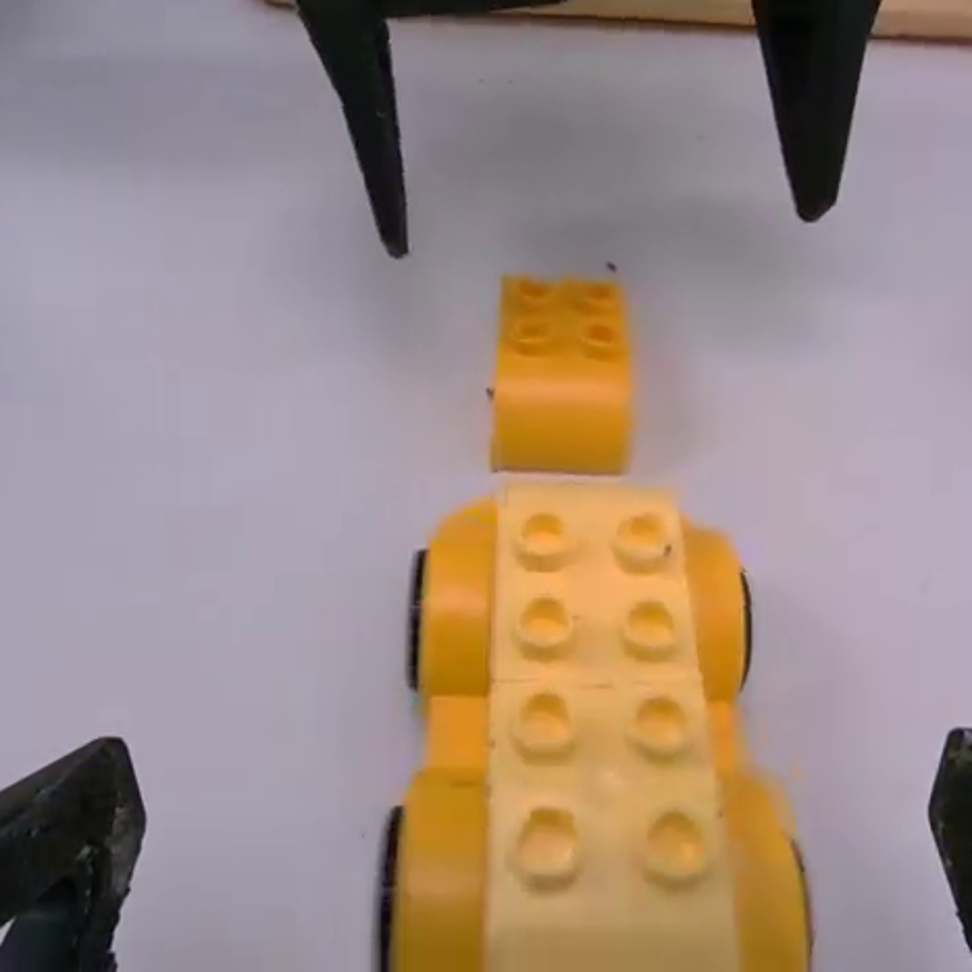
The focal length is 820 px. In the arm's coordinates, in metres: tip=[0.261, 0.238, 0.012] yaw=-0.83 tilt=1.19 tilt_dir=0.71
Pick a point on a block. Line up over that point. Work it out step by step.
Block: at (565, 352)
Spot straight below the gripper: (531, 821)
Gap right in the picture ≈ 0.008 m
Gap up in the picture ≈ 0.113 m
Picture right, in the arm's axes = (cos(yaw), sin(yaw)) = (cos(-0.83), sin(-0.83)) = (0.675, -0.738)
Picture up, in the arm's axes = (-sin(yaw), cos(yaw)) = (0.738, 0.675)
Move = gap right * picture right + gap up * picture up = 0.008 * (0.675, -0.738) + 0.113 * (0.738, 0.675) = (0.089, 0.070) m
New position = tip + move = (0.261, 0.238) + (0.089, 0.070) = (0.350, 0.308) m
Length of the move = sqrt(0.089^2 + 0.070^2) = 0.113 m
Lined up to begin with (within 0.02 m)? 0.113 >= 0.02, so no
